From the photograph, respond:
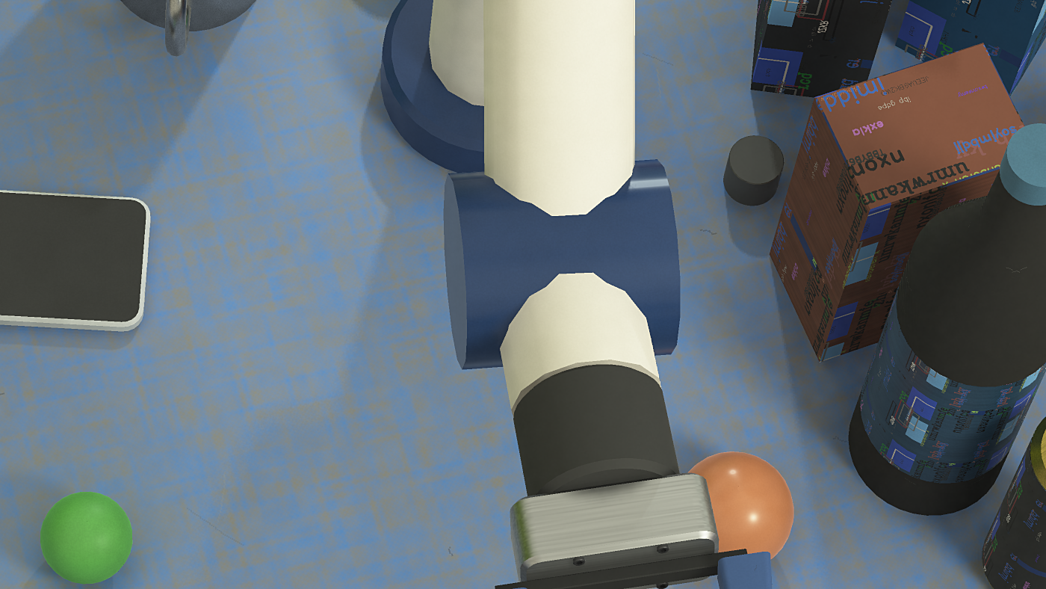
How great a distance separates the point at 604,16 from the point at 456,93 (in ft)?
1.04

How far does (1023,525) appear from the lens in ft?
6.17

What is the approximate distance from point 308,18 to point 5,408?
0.851 ft

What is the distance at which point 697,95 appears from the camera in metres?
2.06

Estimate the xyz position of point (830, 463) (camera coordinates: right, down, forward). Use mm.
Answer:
(148, 81, 1978)

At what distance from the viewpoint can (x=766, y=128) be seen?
205.5 centimetres

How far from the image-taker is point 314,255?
6.581 ft

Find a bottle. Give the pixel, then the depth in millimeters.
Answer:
(960, 345), 1805 millimeters

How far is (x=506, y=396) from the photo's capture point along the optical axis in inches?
77.98

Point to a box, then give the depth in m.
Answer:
[884, 187], 1.859 m

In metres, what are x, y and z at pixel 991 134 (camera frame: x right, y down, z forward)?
(0.213, -0.073, 1.874)

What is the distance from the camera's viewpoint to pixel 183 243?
78.88 inches

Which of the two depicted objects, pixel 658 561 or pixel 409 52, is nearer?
pixel 658 561

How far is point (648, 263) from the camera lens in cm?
170.5

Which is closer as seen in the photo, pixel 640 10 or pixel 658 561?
pixel 658 561

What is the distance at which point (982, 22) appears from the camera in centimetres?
201.8

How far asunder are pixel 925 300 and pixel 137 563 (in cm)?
39.8

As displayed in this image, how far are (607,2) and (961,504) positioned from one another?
0.39 m

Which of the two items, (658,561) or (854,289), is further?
(854,289)
